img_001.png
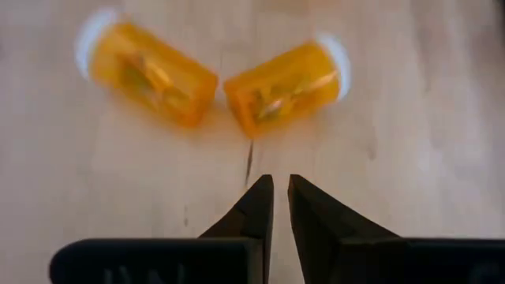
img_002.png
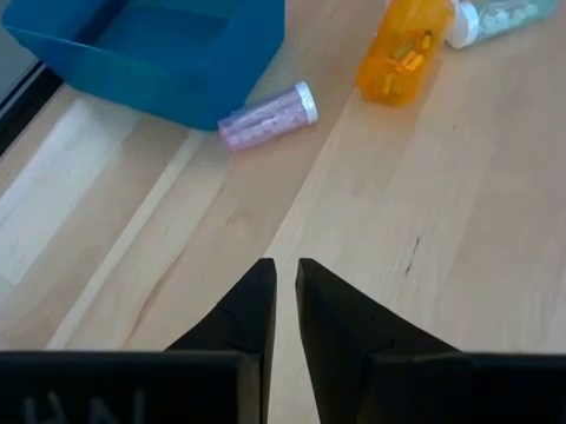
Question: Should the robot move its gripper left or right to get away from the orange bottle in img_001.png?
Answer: right

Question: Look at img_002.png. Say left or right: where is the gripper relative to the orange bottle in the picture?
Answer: left

